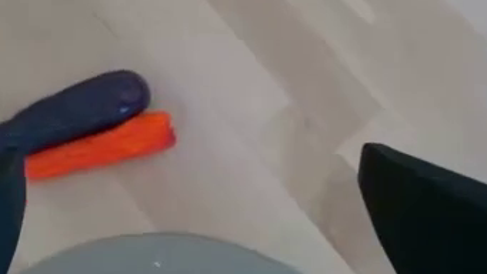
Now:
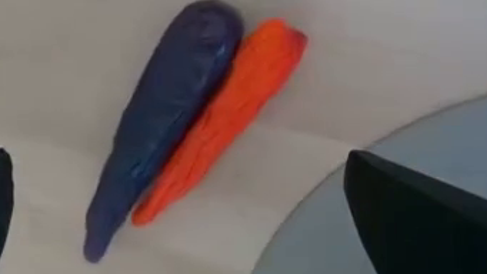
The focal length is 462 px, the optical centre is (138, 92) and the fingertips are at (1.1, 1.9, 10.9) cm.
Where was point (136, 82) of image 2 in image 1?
[57, 91]
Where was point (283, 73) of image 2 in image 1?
[150, 149]
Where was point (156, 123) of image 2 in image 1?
[51, 122]
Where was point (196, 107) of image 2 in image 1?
[83, 131]
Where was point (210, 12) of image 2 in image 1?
[136, 83]
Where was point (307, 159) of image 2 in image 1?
[124, 215]
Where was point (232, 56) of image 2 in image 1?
[128, 117]
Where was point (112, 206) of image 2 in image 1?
out of view
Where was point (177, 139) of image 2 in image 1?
[57, 142]
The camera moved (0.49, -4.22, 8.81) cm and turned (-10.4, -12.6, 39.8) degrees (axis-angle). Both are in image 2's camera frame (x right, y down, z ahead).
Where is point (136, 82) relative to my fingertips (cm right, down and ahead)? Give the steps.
Match in image 1: (57, 91)
Lens distortion: small
With the camera's turn undone = (57, 91) rotated by (10.4, 12.6, -39.8) degrees = (141, 31)
Parallax in y = 31 - 82 = -51 px
Pixels from centre = 31 - 92 = -61 px
Depth = (focal length × move down - pixels from centre × move ahead) / parallax = (462 × (-4.22) - (-61) × 8.81) / (-51) = (-1949.64 - (-537.41)) / (-51) = -1412.23 / (-51) = 27.7 cm
Right of the camera = (x - centre x) × depth / focal length = (136 - 138) × 27.7 / 462 = -0.1 cm
Down from the camera = (y - centre y) × depth / focal length = (82 - 92) × 27.7 / 462 = -0.6 cm
Offset = (right, down, depth) - fingertips = (-0.1, -0.6, 27.7) - (1.1, 1.9, 10.9) = (-1.2, -2.5, 16.8) cm
Between the fingers? no
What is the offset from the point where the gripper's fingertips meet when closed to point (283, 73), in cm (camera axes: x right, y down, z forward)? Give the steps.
Match in image 1: (150, 149)
Lens distortion: small
With the camera's turn undone = (150, 149) rotated by (10.4, 12.6, -39.8) degrees = (252, 15)
Parallax in y = 15 - 73 = -58 px
Pixels from centre = 15 - 92 = -77 px
Depth = (focal length × move down - pixels from centre × move ahead) / parallax = (462 × (-4.22) - (-77) × 8.81) / (-58) = (-1949.64 - (-678.37)) / (-58) = -1271.27 / (-58) = 21.9 cm
Right of the camera = (x - centre x) × depth / focal length = (283 - 138) × 21.9 / 462 = 6.9 cm
Down from the camera = (y - centre y) × depth / focal length = (73 - 92) × 21.9 / 462 = -0.9 cm
Offset = (right, down, depth) - fingertips = (6.9, -0.9, 21.9) - (1.1, 1.9, 10.9) = (5.8, -2.8, 11.0) cm
Between the fingers? no
